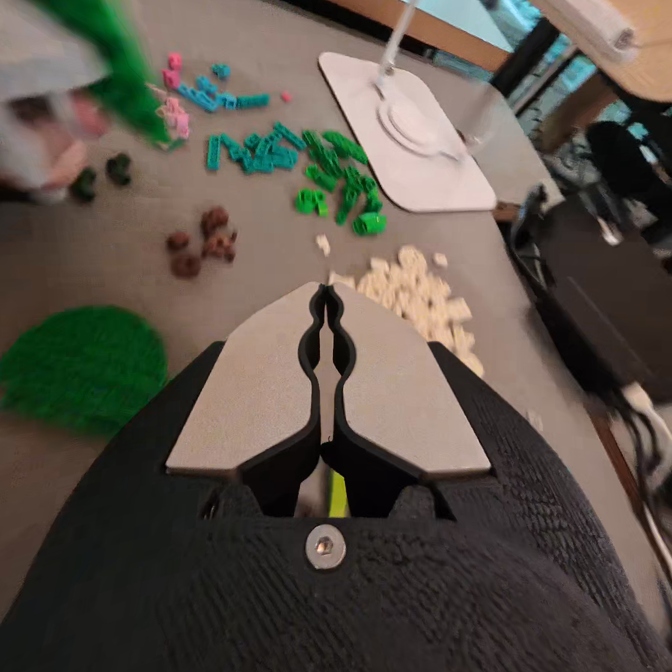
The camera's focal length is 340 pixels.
[request] How far into the scene is point (x=427, y=258), counting from the camera, in centimeters?
[reply] Point (x=427, y=258) sits 31.0cm from the camera.
[request] Compute the depth of point (x=252, y=320) in camera coordinates. Answer in centimeters.
[reply] Point (x=252, y=320) sits 10.4cm from the camera.
[request] Is point (x=239, y=85) nearer the camera than point (x=397, y=366), or is it the reverse?
[reply] Looking at point (x=239, y=85) and point (x=397, y=366), the camera sits closer to point (x=397, y=366).
[request] Of the two, point (x=71, y=283) and point (x=519, y=250), which is closest to the camera?
[reply] Depth-wise, of point (x=71, y=283) and point (x=519, y=250), the nearer is point (x=71, y=283).
[request] What's the 3D distance point (x=397, y=366) to point (x=252, y=320), in centimeters?
[reply] Taking depth into account, point (x=397, y=366) and point (x=252, y=320) are 4.5cm apart.
[request] How far from the camera would you say point (x=640, y=117) is, in centimeters?
[reply] The distance between the lens and point (x=640, y=117) is 127.2cm.
[request] I want to know how far point (x=640, y=117) is from point (x=519, y=250). Answer in centimeters.
[reply] From point (x=640, y=117) to point (x=519, y=250) it is 148.2cm.
